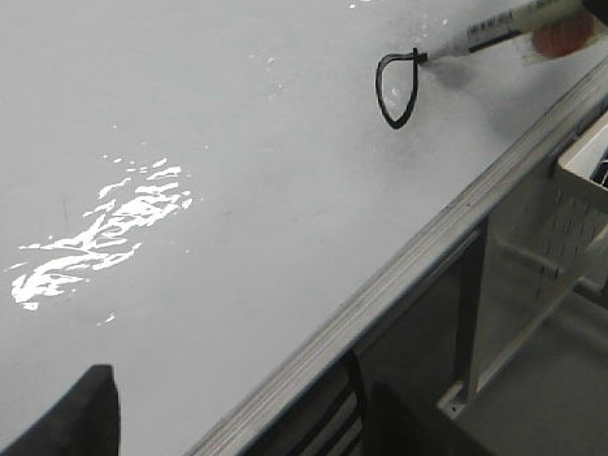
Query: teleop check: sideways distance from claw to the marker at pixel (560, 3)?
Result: right 16 cm
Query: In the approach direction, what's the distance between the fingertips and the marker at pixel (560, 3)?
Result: 23 cm
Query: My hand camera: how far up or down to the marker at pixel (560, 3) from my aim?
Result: up 6 cm
